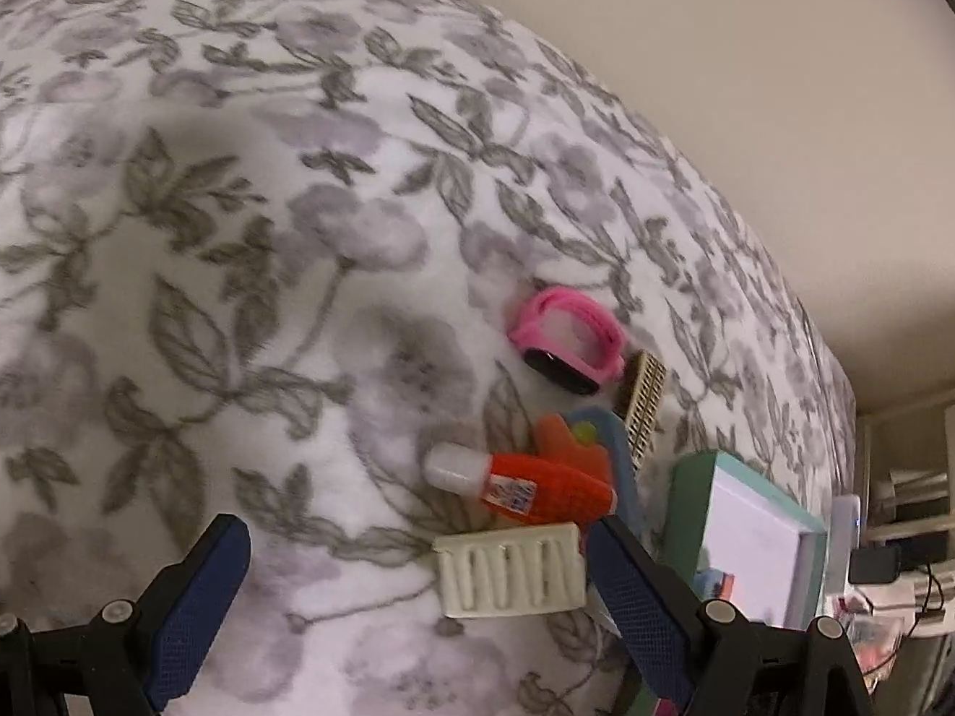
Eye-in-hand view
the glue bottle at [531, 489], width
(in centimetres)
2.5 centimetres.
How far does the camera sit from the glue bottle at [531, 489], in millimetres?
160 millimetres.
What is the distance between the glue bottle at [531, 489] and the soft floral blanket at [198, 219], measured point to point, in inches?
7.1 inches.
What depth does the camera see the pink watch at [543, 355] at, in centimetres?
19.4 centimetres.
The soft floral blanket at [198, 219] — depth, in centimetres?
16.8 centimetres.
